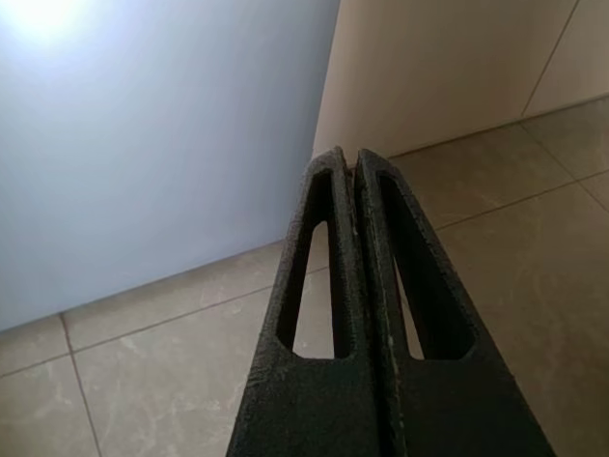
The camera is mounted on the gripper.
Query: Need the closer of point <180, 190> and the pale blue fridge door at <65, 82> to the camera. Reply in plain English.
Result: In the depth comparison of point <180, 190> and the pale blue fridge door at <65, 82>, the closer one is the pale blue fridge door at <65, 82>.
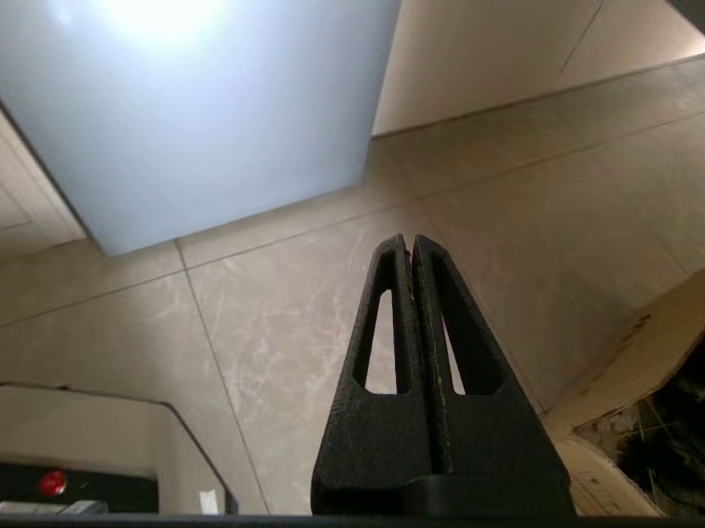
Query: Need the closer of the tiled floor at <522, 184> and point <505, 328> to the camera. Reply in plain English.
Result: In the depth comparison of the tiled floor at <522, 184> and point <505, 328>, the closer one is point <505, 328>.
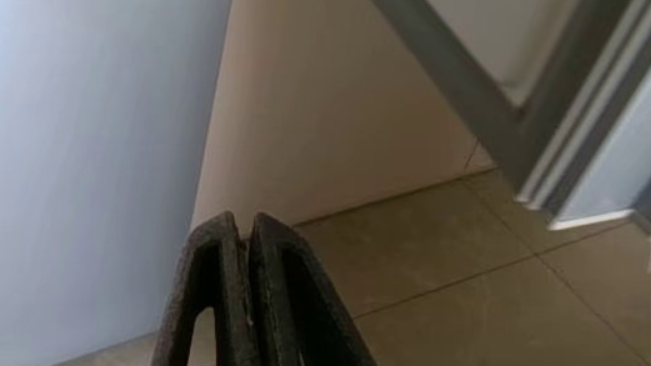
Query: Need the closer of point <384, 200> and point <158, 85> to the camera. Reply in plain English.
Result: In the depth comparison of point <384, 200> and point <158, 85>, the closer one is point <158, 85>.
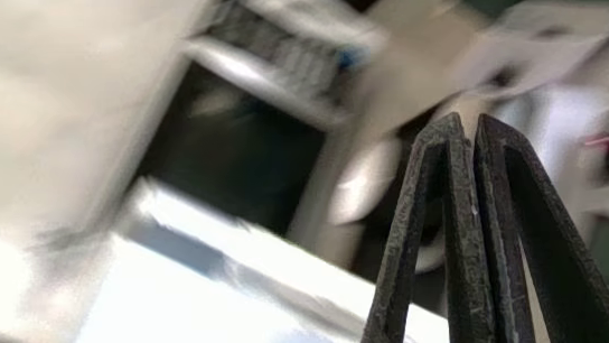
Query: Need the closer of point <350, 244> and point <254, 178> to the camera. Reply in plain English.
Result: In the depth comparison of point <350, 244> and point <254, 178>, the closer one is point <350, 244>.
